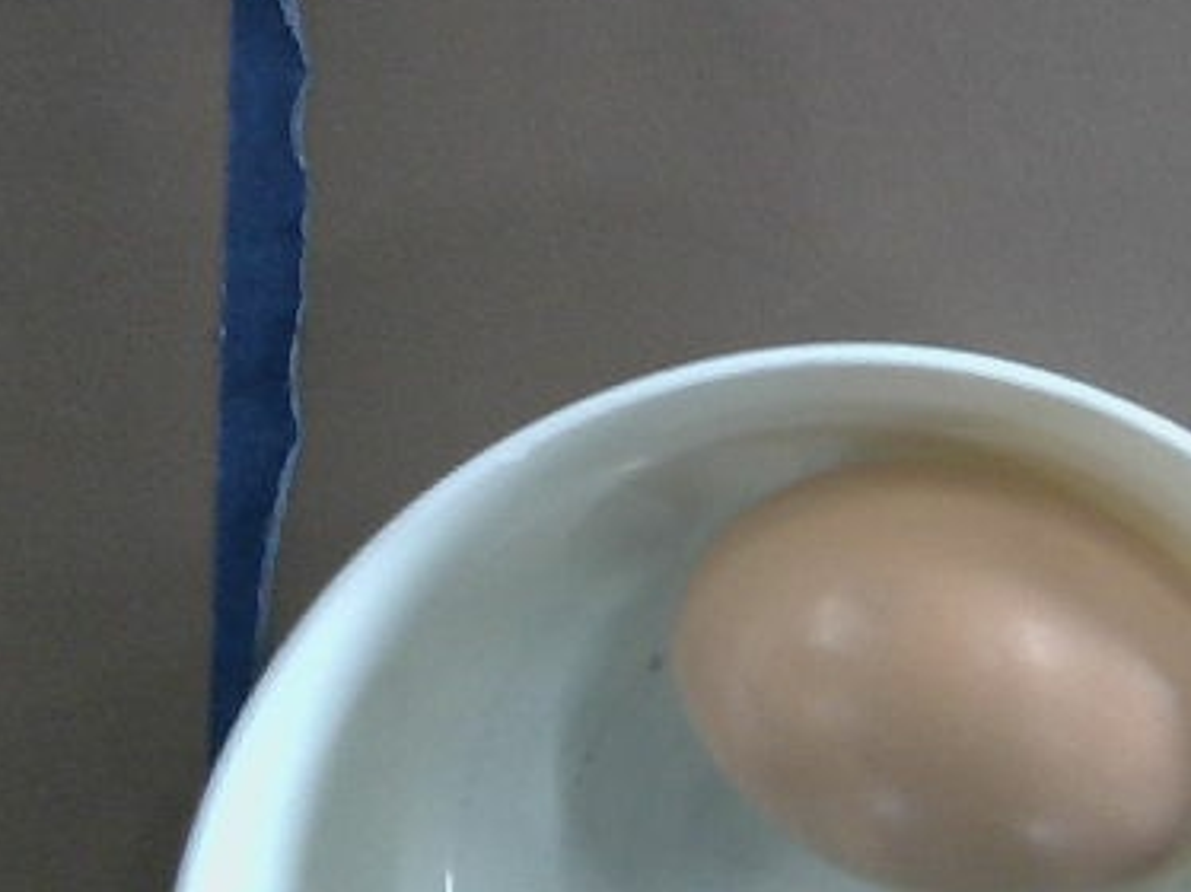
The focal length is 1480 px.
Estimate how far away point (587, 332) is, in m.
0.18
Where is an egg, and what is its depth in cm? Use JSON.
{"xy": [963, 680], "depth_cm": 14.9}
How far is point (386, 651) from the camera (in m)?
0.17
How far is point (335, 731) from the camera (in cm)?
16.3
